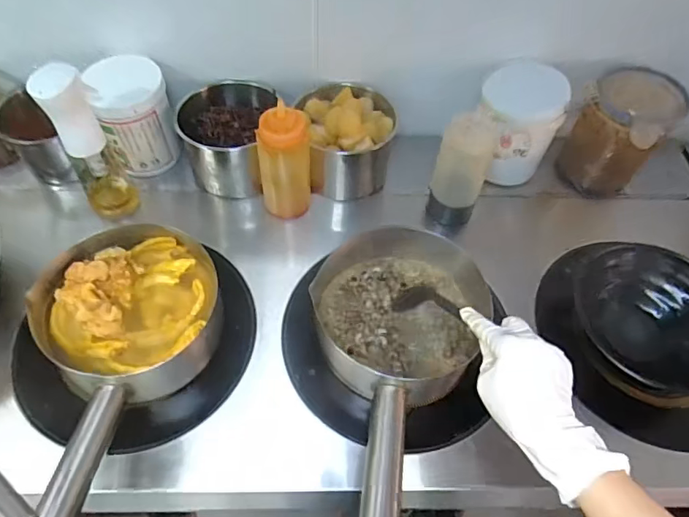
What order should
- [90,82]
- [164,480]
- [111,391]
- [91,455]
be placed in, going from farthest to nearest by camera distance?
[164,480], [90,82], [111,391], [91,455]

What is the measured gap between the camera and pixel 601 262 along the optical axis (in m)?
0.629

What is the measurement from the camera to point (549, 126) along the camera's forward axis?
2.344 ft

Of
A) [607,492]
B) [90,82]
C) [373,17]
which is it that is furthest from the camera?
[373,17]

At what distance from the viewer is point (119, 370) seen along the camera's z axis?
58.1 centimetres

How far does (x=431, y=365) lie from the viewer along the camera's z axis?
0.644 m

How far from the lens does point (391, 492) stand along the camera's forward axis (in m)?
0.473

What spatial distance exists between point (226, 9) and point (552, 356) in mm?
952

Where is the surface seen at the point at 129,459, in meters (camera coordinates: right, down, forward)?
(-0.444, 0.415, 1.073)

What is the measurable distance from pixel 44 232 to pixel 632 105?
95.4 cm

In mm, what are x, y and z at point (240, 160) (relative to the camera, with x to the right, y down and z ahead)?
(-152, -143, 749)

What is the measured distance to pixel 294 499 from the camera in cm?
117.2

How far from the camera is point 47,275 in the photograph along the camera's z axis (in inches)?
24.37

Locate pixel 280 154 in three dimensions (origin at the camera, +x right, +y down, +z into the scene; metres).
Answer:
(-0.083, -0.133, 0.660)

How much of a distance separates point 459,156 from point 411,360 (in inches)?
10.44

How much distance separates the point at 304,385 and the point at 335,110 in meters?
0.377

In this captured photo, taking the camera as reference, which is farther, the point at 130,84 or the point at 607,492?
the point at 130,84

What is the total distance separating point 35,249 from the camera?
2.871 feet

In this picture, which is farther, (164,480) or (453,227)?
(164,480)

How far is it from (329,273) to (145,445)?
304 millimetres

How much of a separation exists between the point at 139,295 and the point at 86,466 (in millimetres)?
211

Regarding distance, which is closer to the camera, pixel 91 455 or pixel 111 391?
pixel 91 455

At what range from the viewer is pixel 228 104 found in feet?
2.444
